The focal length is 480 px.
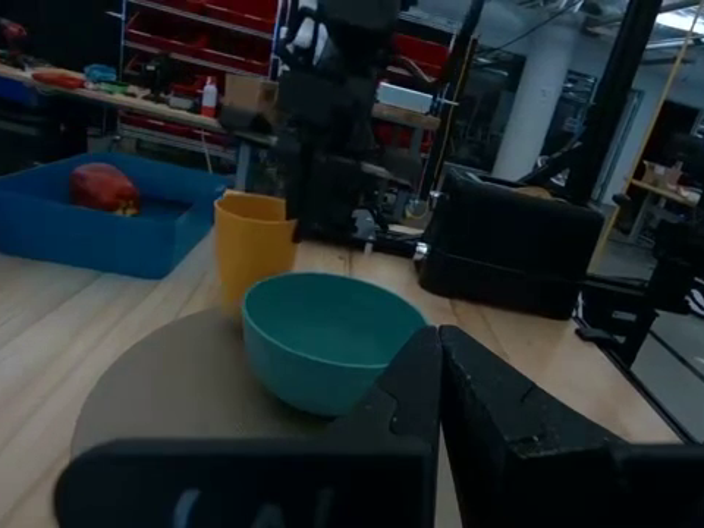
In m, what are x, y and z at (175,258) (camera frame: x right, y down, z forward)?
(-0.193, -0.006, 0.547)

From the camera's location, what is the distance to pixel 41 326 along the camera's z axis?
1.349 feet

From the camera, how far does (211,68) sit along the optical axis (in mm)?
3626

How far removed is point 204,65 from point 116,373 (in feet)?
12.147

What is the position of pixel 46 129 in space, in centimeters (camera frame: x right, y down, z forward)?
(-160.5, -70.9, 267.3)

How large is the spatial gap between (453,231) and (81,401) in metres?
0.446

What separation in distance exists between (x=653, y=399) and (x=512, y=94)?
16.211 feet

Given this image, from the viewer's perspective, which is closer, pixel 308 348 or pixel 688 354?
pixel 308 348

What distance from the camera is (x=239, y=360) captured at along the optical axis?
41.9 centimetres

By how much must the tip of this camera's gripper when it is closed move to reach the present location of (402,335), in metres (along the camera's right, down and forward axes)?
(0.023, 0.041, 0.298)

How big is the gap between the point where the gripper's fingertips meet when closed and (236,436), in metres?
0.265

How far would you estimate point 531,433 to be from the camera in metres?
0.058

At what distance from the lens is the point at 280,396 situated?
0.344 meters

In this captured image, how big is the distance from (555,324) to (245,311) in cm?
46.8

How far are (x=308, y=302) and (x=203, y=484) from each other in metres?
0.406

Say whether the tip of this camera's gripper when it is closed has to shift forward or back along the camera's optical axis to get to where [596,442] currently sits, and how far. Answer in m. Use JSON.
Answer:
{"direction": "back", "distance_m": 0.054}

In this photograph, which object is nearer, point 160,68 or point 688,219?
point 688,219

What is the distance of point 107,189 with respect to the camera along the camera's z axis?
59.7 centimetres

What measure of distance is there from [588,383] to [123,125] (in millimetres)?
3715

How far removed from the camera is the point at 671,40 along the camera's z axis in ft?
14.220

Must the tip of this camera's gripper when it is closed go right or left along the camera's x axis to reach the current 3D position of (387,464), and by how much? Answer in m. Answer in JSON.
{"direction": "left", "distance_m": 0.019}

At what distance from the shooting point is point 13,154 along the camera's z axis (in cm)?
265.5

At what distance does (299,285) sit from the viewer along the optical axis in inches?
17.12

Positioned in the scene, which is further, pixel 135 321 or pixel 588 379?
pixel 588 379

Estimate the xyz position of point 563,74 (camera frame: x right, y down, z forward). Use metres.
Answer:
(2.186, -1.962, 4.696)

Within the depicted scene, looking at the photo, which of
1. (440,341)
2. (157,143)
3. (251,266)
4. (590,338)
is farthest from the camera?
(157,143)

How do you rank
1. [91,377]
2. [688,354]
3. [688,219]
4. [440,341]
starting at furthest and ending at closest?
[688,354] > [688,219] > [91,377] > [440,341]
